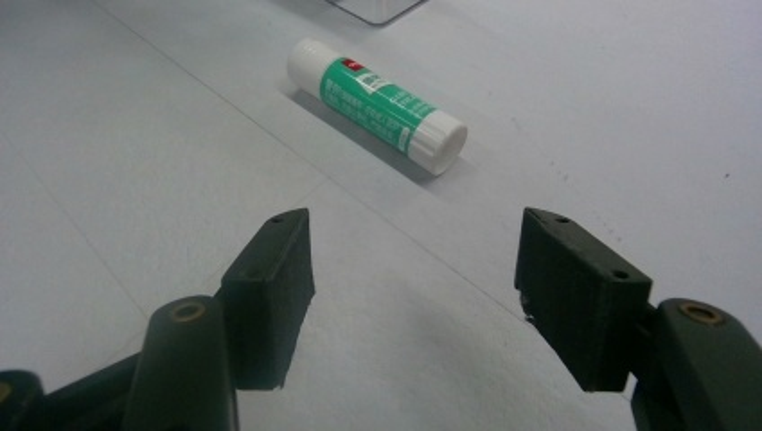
[INFO] the green label width (real): 0.022 m.
[INFO] true width of the glue stick: 0.023 m.
